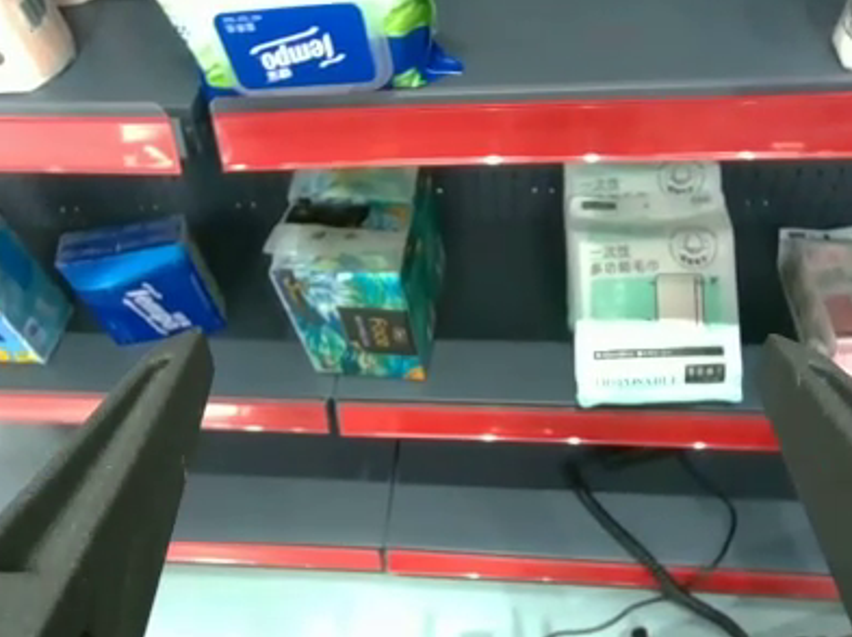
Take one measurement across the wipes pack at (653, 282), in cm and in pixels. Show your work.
True size ≈ 17.0 cm
Edges: (570, 286), (732, 279)
Size in pixels = √((732 − 570)² + (286 − 279)²) = 162 px
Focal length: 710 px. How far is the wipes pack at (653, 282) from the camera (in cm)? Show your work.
Distance from the camera = focal length × true size ÷ size in pixels = 710 × 17.0 ÷ 162 = 74.5 cm
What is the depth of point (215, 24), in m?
0.433
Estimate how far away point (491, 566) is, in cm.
107.1
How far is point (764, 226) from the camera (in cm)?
89.3
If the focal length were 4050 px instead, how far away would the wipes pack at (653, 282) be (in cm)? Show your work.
Distance from the camera = focal length × true size ÷ size in pixels = 4050 × 17.0 ÷ 162 = 425.0 cm
